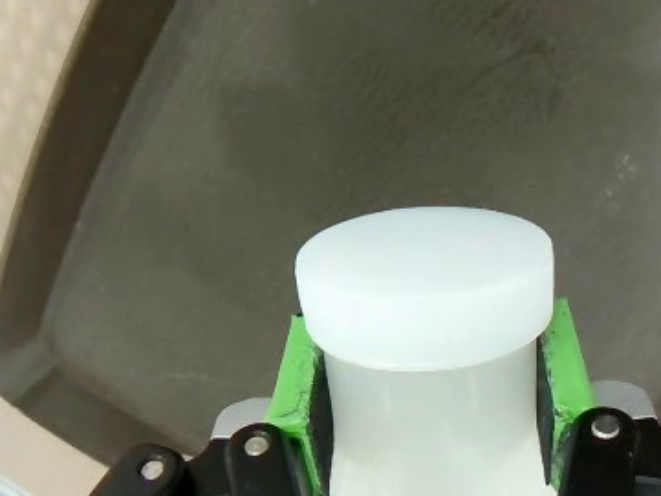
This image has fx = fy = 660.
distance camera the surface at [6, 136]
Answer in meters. ~0.250 m
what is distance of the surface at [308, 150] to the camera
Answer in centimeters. ~22.7 cm
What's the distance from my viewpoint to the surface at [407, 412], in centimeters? ~12.3 cm
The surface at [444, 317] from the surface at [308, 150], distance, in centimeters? ~12.4 cm
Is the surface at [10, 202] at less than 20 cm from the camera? No
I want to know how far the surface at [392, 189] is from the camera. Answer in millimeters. ~229 mm
